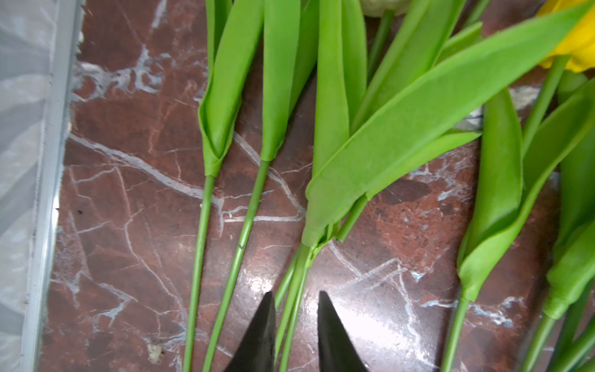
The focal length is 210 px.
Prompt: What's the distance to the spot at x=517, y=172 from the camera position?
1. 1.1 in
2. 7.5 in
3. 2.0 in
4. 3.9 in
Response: 4.

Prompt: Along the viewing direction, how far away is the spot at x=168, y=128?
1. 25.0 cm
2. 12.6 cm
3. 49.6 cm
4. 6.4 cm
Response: 2.

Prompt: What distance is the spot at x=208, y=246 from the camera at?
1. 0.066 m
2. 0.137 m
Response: 2.

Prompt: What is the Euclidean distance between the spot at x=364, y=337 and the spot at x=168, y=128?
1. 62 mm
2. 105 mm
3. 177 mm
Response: 3.

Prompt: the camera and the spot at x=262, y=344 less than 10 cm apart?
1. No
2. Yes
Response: 2.

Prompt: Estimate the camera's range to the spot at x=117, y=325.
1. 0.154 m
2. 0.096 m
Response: 1.

